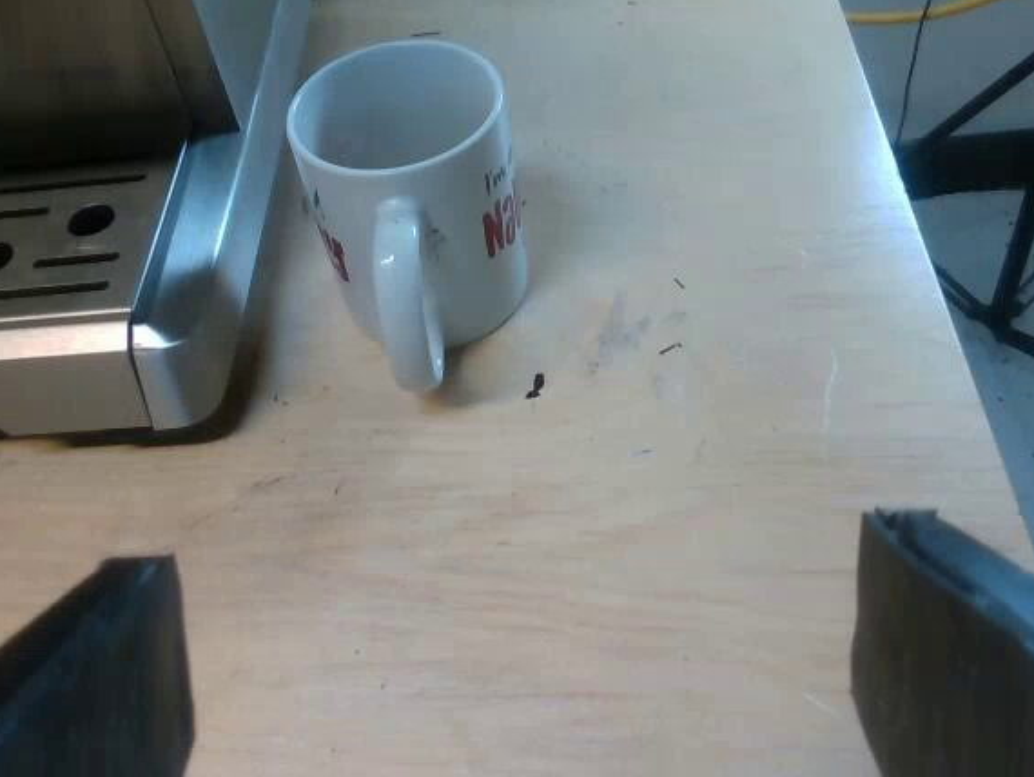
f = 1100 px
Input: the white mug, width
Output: The white mug measures 74 millimeters across.
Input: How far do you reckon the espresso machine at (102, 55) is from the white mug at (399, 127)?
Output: The distance of the espresso machine at (102, 55) from the white mug at (399, 127) is about 123 millimeters.
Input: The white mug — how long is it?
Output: Physically, the white mug is about 121 millimeters in length.
